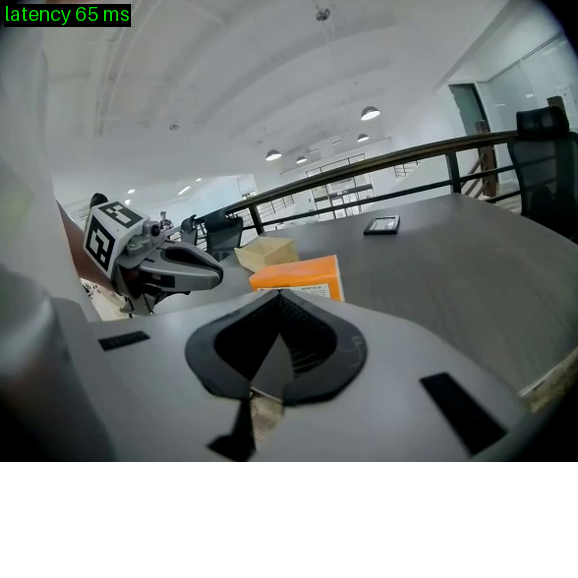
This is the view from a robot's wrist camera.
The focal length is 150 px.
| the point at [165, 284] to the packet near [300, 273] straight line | 0.6 feet |
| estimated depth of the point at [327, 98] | 9.9 feet |
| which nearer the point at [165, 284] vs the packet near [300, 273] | the point at [165, 284] |
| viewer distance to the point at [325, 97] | 9.8 feet |
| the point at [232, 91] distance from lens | 7.6 feet |
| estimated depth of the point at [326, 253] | 1.6 feet |
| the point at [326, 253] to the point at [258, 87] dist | 12.9 feet |
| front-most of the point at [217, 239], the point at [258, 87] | the point at [217, 239] |
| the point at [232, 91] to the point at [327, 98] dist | 7.9 feet |
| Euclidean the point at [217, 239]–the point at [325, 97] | 14.0 feet |
